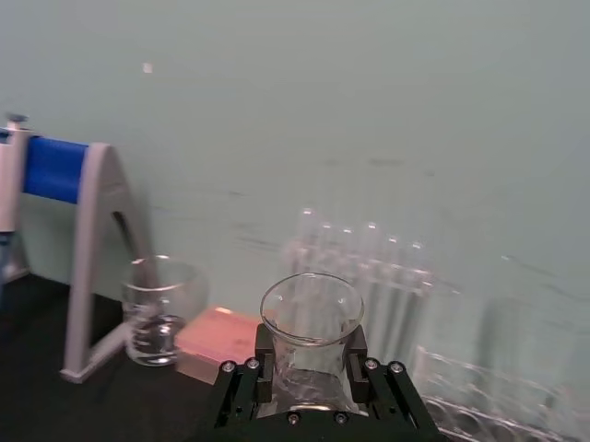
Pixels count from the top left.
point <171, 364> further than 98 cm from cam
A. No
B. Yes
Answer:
A
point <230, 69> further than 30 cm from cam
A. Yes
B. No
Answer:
A
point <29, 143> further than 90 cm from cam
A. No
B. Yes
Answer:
A
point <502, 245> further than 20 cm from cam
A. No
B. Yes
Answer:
B
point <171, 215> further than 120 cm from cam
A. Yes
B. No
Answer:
B
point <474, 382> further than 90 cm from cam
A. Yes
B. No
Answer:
B
